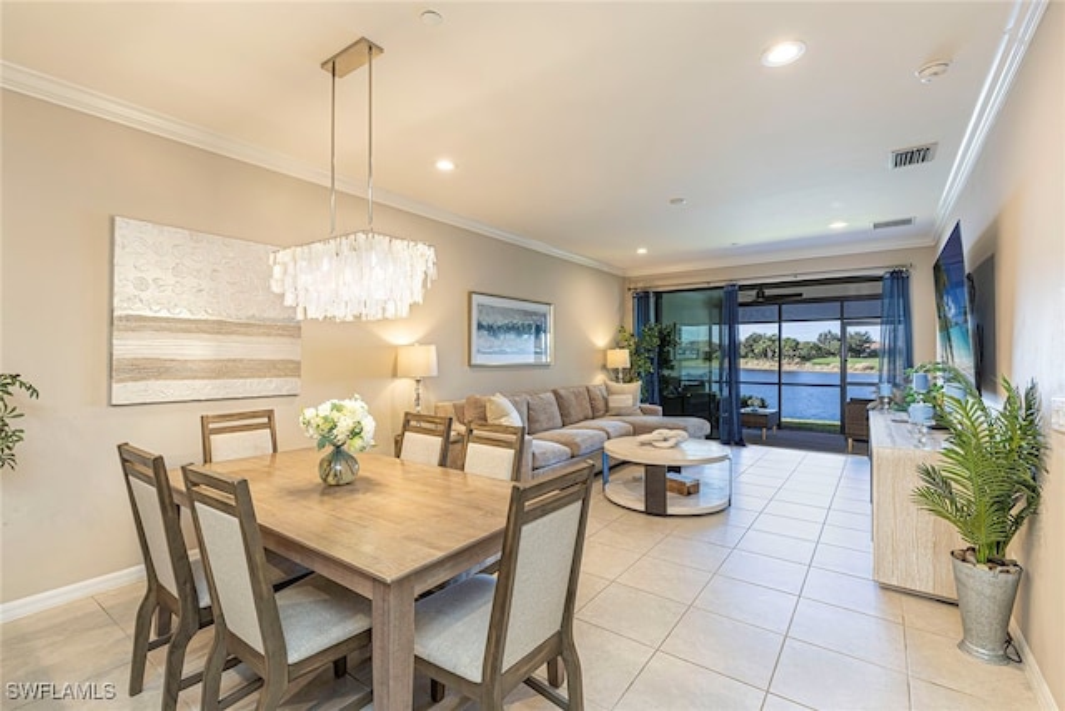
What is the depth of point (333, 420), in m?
2.270
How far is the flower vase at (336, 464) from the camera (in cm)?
225.0
